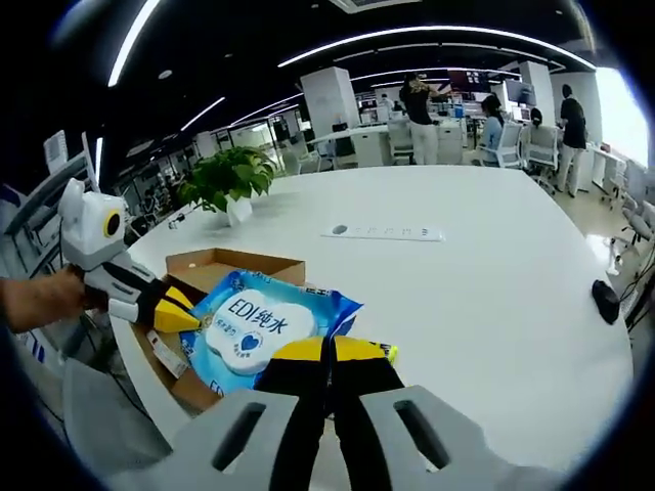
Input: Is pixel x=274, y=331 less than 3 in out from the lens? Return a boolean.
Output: False
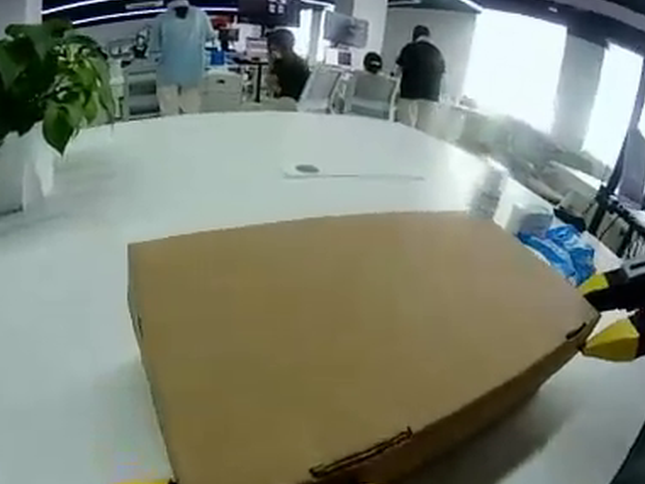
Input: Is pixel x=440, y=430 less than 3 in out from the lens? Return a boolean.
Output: False
